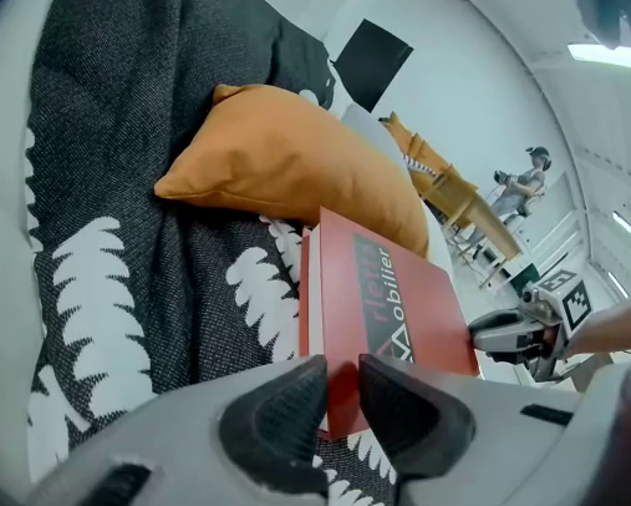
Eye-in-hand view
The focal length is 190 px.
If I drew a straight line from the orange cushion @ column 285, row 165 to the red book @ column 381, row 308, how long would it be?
approximately 134 millimeters
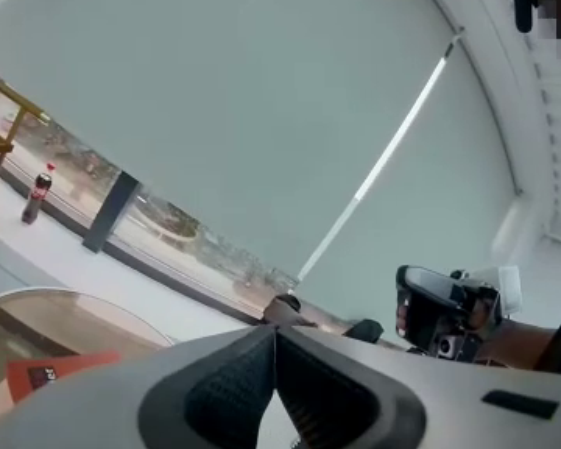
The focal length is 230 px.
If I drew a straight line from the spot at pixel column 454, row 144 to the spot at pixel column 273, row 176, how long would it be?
approximately 1190 millimeters
